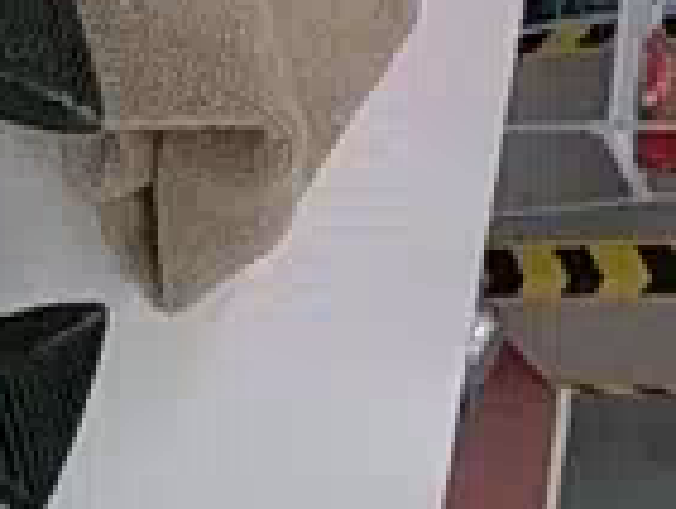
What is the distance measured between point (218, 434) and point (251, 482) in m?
0.028

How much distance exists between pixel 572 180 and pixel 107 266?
2.109 meters

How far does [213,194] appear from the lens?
1.007ft

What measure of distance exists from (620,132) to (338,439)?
167.3 centimetres

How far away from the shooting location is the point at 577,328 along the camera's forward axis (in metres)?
2.525

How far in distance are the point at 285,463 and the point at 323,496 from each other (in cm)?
3.1

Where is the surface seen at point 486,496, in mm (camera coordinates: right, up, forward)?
(388, -621, 2676)

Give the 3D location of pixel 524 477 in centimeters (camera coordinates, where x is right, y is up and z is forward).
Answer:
(53.1, -62.5, 291.3)

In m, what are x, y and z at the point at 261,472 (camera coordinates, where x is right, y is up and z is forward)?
(-0.027, -0.081, 0.397)

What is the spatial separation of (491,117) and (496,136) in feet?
0.037

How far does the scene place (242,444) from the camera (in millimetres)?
388

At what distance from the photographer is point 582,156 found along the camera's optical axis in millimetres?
2367

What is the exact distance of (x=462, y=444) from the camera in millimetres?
2566

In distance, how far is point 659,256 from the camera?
7.221 feet

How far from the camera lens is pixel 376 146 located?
47.6 cm

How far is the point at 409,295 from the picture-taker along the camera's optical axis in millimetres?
498

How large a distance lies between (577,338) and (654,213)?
0.487 meters

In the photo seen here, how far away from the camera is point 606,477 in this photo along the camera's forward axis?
11.661 ft
